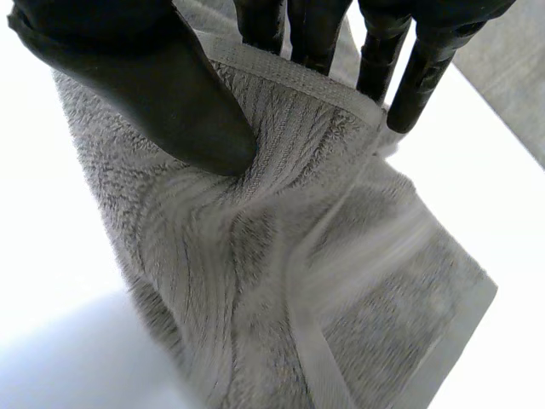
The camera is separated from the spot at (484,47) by 60 cm.
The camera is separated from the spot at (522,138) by 57 cm.
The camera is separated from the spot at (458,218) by 36 cm.
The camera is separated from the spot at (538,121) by 55 cm.
